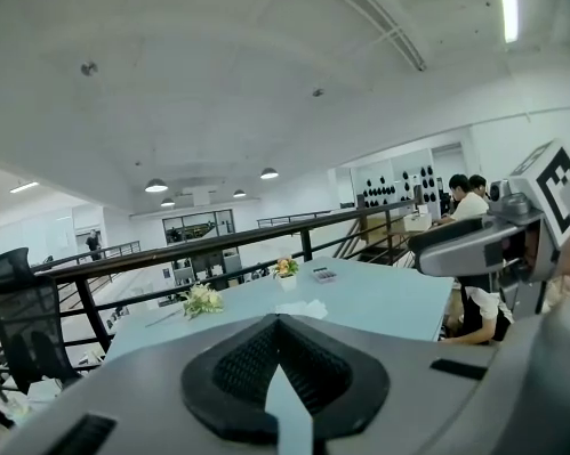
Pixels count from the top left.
### which is deeper pixel [316, 259] or pixel [194, 147]
Reply in plain English.
Measured from the camera, the farther of pixel [316, 259] and pixel [194, 147] is pixel [194, 147].

### Depth of pixel [206, 135] from the viewer? Reply in plain English.
From the viewpoint of this photo, pixel [206, 135] is 3.580 m away.

### between pixel [420, 238] and pixel [190, 263] which is further from camera
Reply in plain English.
When pixel [420, 238] and pixel [190, 263] are compared by camera distance, the farther is pixel [190, 263].

### Out of pixel [213, 309] and pixel [265, 367], which is closer in? Reply in plain English.
Comparing how far pixel [213, 309] and pixel [265, 367] are from the camera, the nearer is pixel [265, 367].

